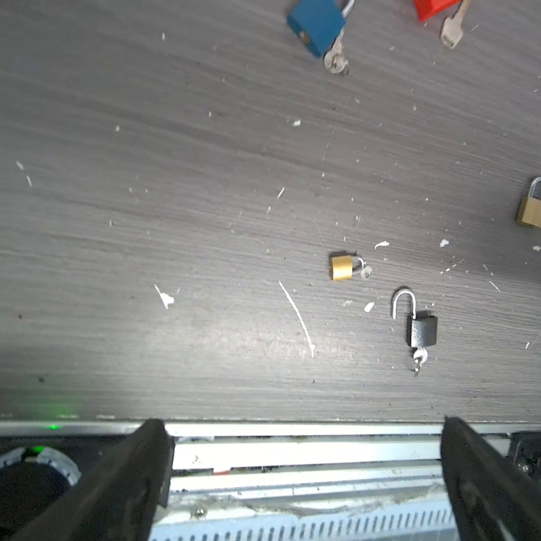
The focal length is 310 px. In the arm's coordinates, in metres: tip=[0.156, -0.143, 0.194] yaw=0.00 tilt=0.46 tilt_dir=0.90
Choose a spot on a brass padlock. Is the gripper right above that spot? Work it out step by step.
Brass padlock: at (534, 208)
Going straight down, the gripper lands at: (234, 299)
Offset right in the image ≈ 0.335 m
Offset up in the image ≈ 0.079 m
Image right, in the arm's axes = (cos(yaw), sin(yaw)) = (cos(0.00), sin(0.00)) = (1.000, 0.000)
Image up, in the arm's axes = (-sin(yaw), cos(yaw)) = (0.000, 1.000)
Move = offset right · image right + offset up · image up = 0.335 · (1.000, 0.000) + 0.079 · (0.000, 1.000) = (0.335, 0.079) m
New position = tip + move = (0.156, -0.143) + (0.335, 0.079) = (0.491, -0.064) m
Length of the move = √(0.335² + 0.079²) = 0.344 m
Lined up (within 0.02 m)? 0.344 ≥ 0.02, so no
